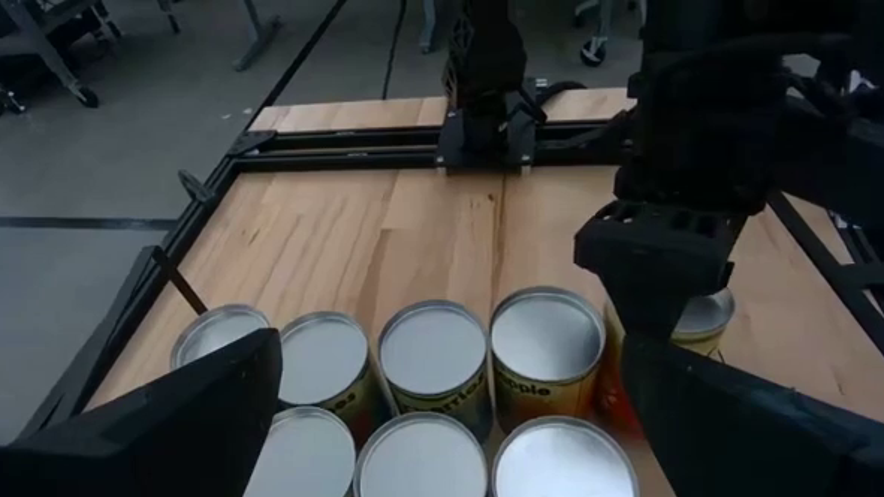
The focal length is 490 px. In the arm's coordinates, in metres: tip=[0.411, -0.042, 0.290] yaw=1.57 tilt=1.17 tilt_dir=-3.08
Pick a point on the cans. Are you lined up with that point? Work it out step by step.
Cans: at (439, 352)
Going straight down, the gripper lands: below the picture
Gap right in the picture ≈ -0.019 m
Gap up in the picture ≈ 0.117 m
Picture right, in the arm's axes = (cos(yaw), sin(yaw)) = (cos(1.57), sin(1.57)) = (0.001, 1.000)
Picture up, in the arm's axes = (-sin(yaw), cos(yaw)) = (-1.000, 0.001)
Move = gap right · picture right + gap up · picture up = -0.019 · (0.001, 1.000) + 0.117 · (-1.000, 0.001) = (-0.117, -0.019) m
Goal = tip + move = (0.411, -0.042) + (-0.117, -0.019) = (0.294, -0.061) m
Length of the move = √((-0.117)² + (-0.019)²) = 0.119 m
Lined up (within 0.02 m)? 0.119 ≥ 0.02, so no
